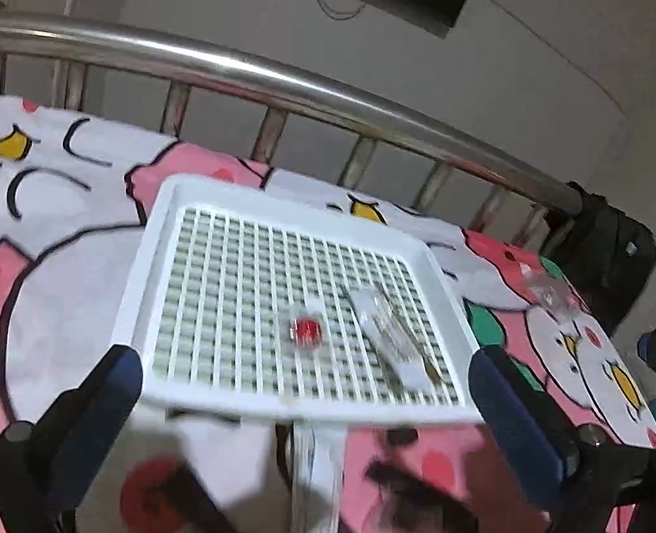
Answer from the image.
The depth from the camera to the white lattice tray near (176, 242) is 13.4 in.
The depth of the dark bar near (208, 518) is 7.6 in.
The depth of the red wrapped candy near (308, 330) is 11.9 in.
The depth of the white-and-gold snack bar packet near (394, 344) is 13.0 in.
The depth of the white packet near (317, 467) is 9.4 in.
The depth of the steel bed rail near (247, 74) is 17.3 in.
